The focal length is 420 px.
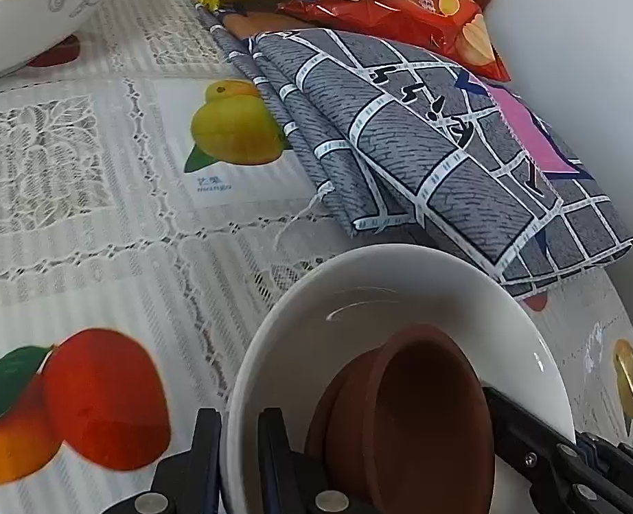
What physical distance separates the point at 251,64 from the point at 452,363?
212 millimetres

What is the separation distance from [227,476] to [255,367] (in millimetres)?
25

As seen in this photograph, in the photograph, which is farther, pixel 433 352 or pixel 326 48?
pixel 326 48

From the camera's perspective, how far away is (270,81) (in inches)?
8.80

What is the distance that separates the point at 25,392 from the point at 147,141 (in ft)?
0.433

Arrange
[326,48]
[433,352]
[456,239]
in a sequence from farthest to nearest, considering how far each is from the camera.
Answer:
[326,48], [456,239], [433,352]

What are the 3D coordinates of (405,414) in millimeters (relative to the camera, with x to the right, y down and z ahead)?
(30, 49, 127)

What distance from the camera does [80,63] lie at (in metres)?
0.215

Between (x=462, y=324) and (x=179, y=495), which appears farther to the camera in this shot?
(x=462, y=324)

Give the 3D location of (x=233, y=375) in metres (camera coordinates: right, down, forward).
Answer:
(-0.030, 0.043, 0.149)

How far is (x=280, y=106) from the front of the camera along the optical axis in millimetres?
228

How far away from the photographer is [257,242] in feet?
0.608

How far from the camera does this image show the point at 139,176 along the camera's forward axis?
0.182 meters

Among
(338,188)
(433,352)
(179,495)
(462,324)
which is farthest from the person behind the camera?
(338,188)

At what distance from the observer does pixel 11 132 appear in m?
0.166

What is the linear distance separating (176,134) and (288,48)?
0.247 feet

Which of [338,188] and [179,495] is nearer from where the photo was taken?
[179,495]

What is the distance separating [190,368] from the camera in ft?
0.471

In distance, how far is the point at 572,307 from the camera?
0.266m

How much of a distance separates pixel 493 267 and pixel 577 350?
155 mm

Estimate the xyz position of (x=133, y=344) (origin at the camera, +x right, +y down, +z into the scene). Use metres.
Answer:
(-0.066, 0.031, 0.140)

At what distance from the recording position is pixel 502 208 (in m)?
0.157

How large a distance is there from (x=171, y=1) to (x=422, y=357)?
338 millimetres
